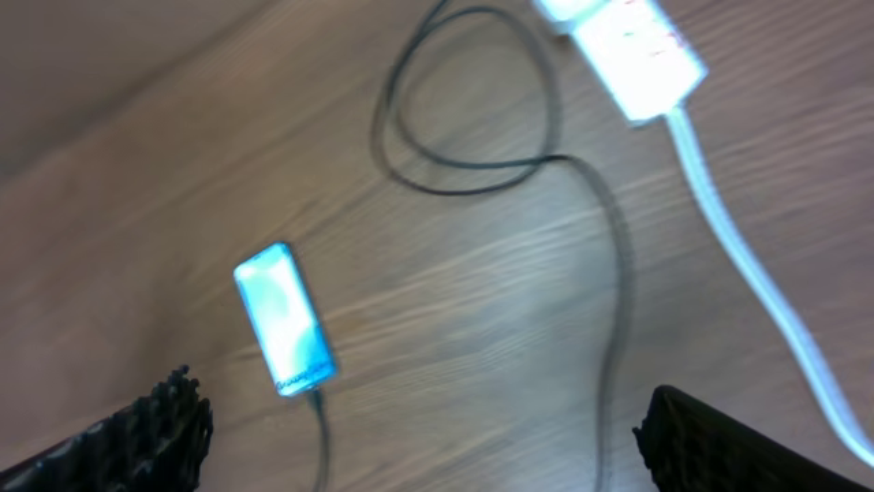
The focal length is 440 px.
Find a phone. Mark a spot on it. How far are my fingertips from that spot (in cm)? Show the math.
Where the fingertips would meet: pixel (432, 406), depth ≈ 9.5 cm
Phone: pixel (268, 278), depth ≈ 49.2 cm
Forward = object depth - fingertip depth = 49.2 - 9.5 = 39.7 cm
Right of the fingertips ≈ -18.3 cm
Down from the fingertips ≈ 0.3 cm
Straight-line distance = sqrt(forward^2 + right^2 + down^2) = sqrt(39.7^2 + (-18.3)^2 + 0.3^2) = 43.7 cm
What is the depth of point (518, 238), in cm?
41.9
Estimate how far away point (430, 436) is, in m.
0.43
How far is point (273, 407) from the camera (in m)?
0.49
